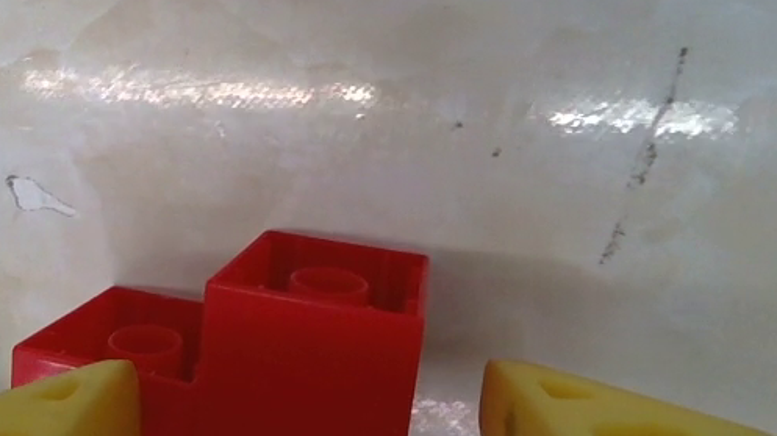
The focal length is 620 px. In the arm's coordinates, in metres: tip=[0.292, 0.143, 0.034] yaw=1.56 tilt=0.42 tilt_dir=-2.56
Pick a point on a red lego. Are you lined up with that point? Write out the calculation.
Red lego: at (313, 322)
Going straight down, the gripper lands at: (312, 390)
Error right in the picture ≈ 0.001 m
Error up in the picture ≈ 0.013 m
Picture right, in the arm's axes = (cos(yaw), sin(yaw)) = (cos(1.56), sin(1.56)) = (0.011, 1.000)
Picture up, in the arm's axes = (-sin(yaw), cos(yaw)) = (-1.000, 0.011)
Move = error right × picture right + error up × picture up = 0.001 × (0.011, 1.000) + 0.013 × (-1.000, 0.011) = (-0.013, 0.001) m
Target = tip + move = (0.292, 0.143) + (-0.013, 0.001) = (0.279, 0.144) m
Distance to move = √((-0.013)² + 0.001²) = 0.013 m
Lined up (within 0.02 m)? 0.013 < 0.02, so yes
